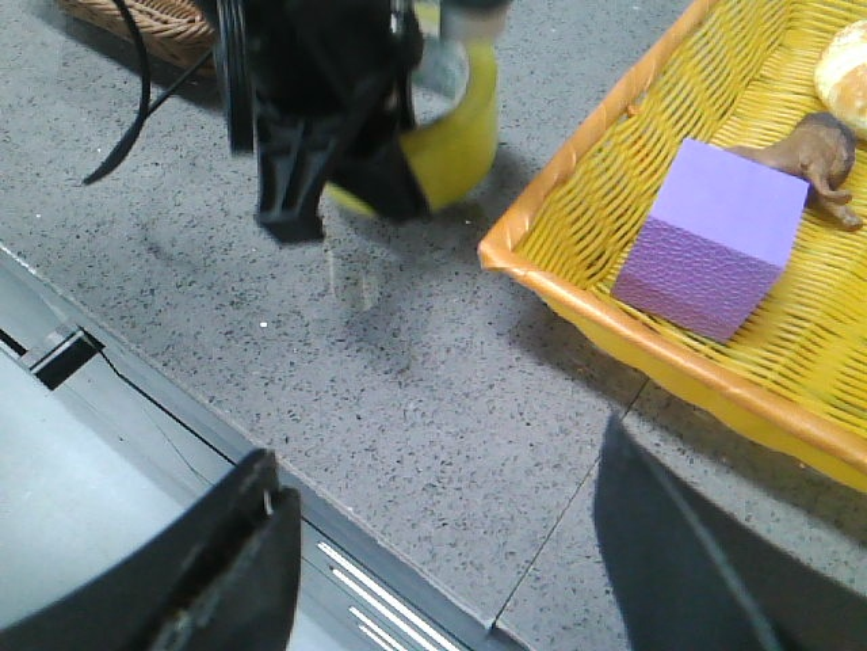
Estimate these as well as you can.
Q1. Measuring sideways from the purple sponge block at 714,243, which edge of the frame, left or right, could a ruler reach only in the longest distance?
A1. left

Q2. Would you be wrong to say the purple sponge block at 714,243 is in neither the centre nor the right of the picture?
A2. yes

